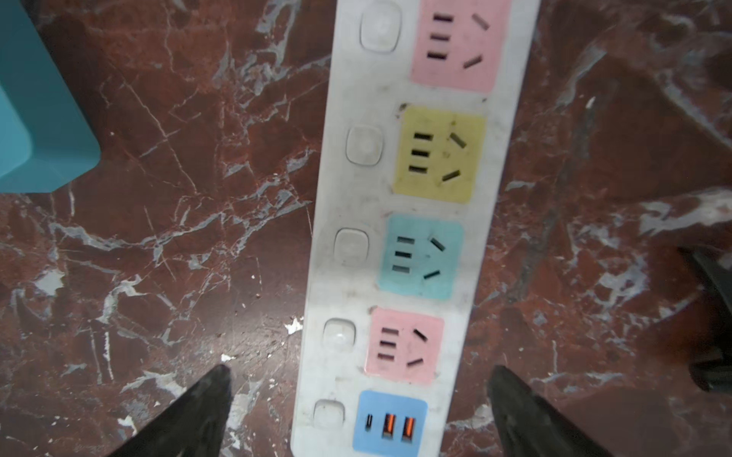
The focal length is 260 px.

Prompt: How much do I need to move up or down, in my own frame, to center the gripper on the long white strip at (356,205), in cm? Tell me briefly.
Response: Move 4.5 centimetres up.

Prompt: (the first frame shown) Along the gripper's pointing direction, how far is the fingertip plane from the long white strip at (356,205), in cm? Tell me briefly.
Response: 4.5 centimetres more.

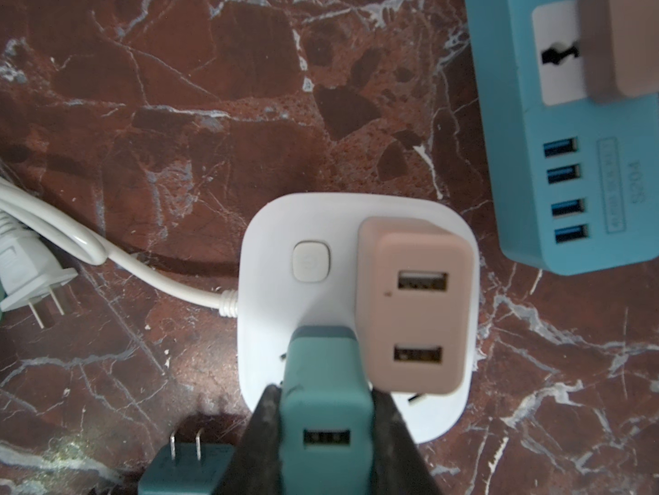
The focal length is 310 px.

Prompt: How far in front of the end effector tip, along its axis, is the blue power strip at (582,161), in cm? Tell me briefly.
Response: Looks like 5.2 centimetres.

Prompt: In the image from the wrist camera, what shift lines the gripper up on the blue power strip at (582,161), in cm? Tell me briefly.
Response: Go 10.0 centimetres right and 5.5 centimetres up.

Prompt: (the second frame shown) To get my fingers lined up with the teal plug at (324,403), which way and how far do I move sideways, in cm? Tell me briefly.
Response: That's 0.2 centimetres right.

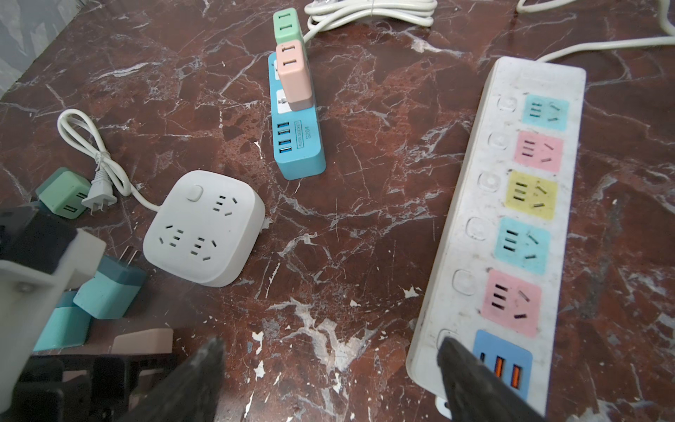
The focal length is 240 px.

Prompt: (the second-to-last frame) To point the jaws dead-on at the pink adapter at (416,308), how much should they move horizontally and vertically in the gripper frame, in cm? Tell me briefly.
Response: 2.5 centimetres right and 3.4 centimetres up, roughly.

